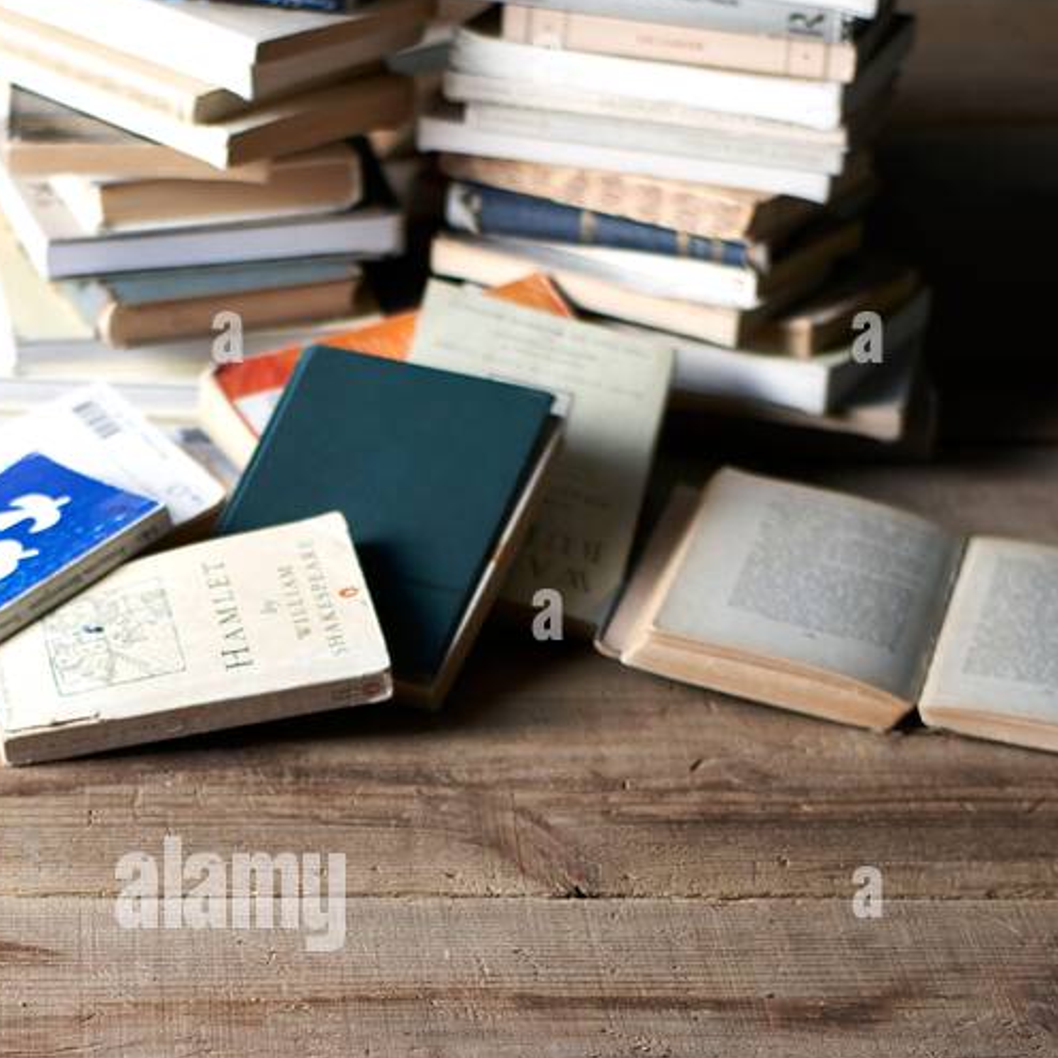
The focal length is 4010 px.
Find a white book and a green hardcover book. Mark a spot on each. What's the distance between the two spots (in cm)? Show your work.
White book: pixel (672, 82), depth ≈ 171.0 cm
Green hardcover book: pixel (406, 491), depth ≈ 164.9 cm
Offset in the image plane ≈ 21.7 cm
Depth offset = 171.0 − 164.9 = 6.1 cm
Distance = √(offset in the image plane² + depth offset²) = √(21.7² + 6.1²) = 22.5 cm
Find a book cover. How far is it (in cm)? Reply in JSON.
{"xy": [154, 248], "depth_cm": 174.9}
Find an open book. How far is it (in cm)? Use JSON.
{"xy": [920, 628], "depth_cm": 163.8}
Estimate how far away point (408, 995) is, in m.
1.480
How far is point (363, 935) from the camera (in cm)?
150.6
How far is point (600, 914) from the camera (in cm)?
151.9
